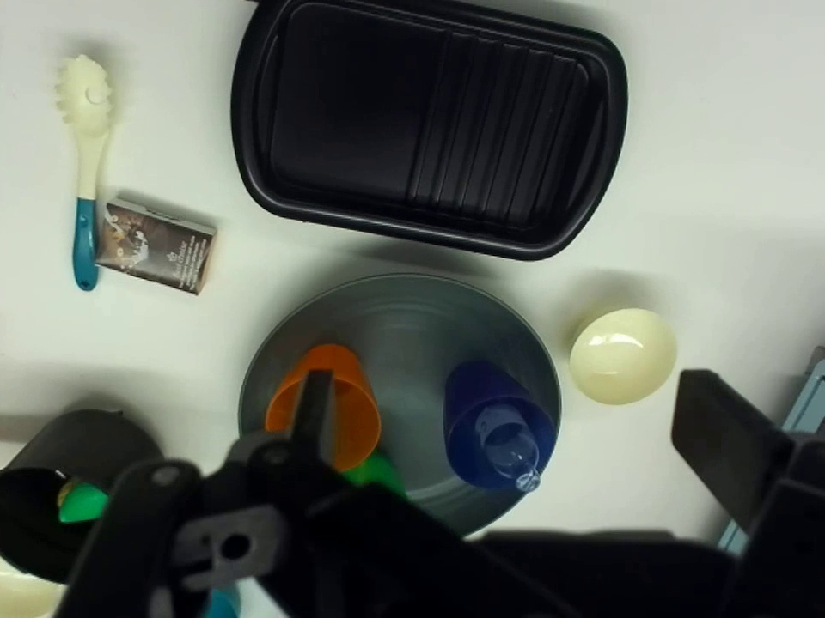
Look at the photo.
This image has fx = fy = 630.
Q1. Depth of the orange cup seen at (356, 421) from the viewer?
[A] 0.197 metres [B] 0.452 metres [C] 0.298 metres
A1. [B]

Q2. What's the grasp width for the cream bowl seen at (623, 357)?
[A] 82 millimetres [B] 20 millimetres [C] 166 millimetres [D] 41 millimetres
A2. [A]

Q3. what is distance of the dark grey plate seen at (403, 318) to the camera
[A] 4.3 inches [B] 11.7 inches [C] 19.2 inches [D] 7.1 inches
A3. [C]

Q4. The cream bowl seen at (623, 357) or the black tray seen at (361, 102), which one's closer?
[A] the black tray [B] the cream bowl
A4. [A]

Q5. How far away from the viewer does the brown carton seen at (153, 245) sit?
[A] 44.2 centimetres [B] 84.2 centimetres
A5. [A]

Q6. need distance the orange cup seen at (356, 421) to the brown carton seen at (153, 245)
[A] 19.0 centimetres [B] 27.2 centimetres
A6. [A]

